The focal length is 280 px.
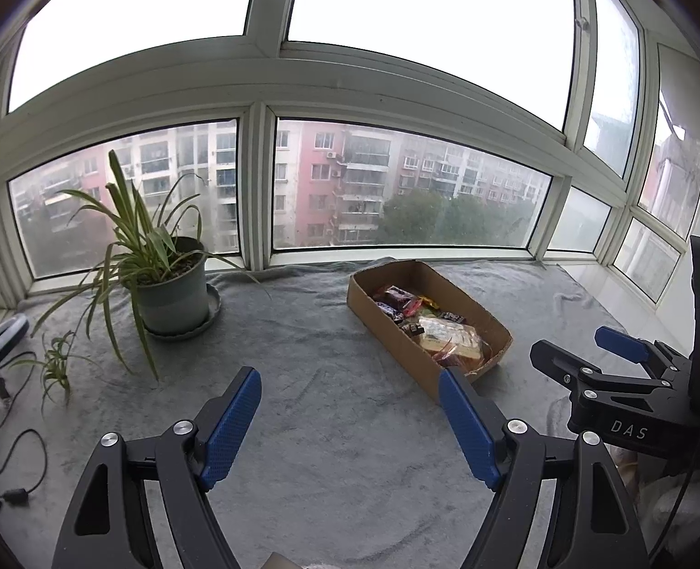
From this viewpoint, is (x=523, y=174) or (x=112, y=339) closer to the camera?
(x=112, y=339)

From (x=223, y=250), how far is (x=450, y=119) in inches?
21.22

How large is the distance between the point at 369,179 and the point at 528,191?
53.3 centimetres

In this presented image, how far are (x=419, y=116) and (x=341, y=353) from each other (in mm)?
438

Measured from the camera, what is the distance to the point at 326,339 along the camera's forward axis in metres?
0.433

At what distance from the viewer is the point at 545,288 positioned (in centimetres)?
68.8

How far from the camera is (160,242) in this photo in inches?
12.57

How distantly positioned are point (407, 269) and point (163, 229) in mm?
444

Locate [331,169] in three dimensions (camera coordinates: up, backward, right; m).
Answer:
(0.230, -0.531, -0.038)

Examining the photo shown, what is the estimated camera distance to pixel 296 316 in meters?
0.466

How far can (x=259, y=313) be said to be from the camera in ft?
1.514

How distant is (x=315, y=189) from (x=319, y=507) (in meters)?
0.533

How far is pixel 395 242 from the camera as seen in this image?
2.230 feet

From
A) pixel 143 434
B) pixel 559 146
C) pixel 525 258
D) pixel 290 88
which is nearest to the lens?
pixel 143 434

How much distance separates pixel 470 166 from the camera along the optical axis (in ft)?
2.002

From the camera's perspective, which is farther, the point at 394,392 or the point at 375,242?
the point at 375,242

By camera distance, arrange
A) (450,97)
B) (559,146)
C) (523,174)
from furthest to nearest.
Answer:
(523,174) → (559,146) → (450,97)

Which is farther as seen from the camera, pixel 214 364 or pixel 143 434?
pixel 214 364

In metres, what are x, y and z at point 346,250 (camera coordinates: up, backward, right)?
(0.077, -0.640, -0.009)

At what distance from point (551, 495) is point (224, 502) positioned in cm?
41.1

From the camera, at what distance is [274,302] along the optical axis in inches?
19.36

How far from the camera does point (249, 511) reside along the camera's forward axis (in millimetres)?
206

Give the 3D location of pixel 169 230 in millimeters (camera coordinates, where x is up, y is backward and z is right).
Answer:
(114, -480, -367)
